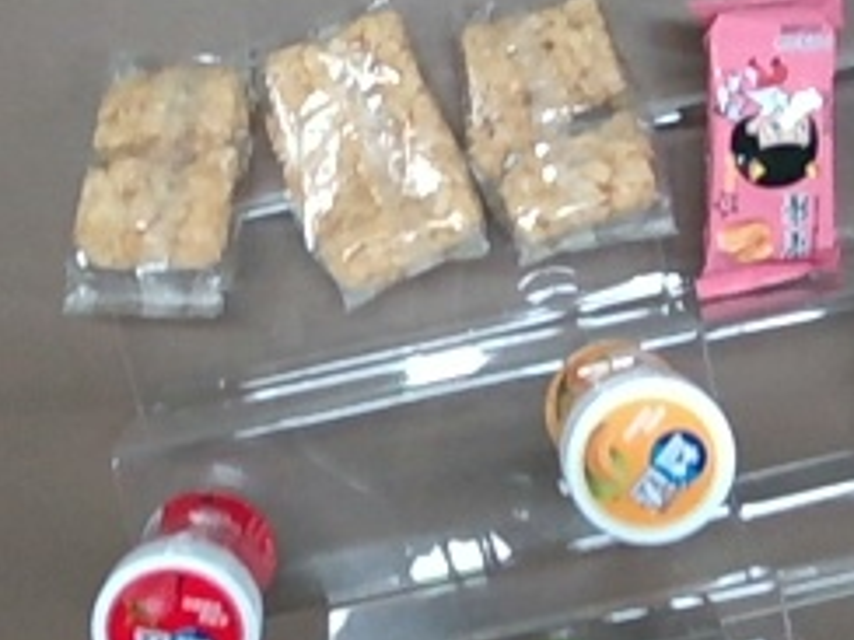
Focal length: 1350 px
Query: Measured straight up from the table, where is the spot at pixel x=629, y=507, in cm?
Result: approximately 16.9 cm
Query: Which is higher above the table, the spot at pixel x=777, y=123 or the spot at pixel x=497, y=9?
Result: the spot at pixel x=777, y=123
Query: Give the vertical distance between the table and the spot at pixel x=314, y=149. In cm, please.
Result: approximately 3.2 cm
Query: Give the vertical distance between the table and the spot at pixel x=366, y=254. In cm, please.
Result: approximately 5.0 cm
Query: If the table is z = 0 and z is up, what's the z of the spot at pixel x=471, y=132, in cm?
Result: approximately 3.1 cm
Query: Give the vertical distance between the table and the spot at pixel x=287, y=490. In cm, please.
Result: approximately 0.0 cm
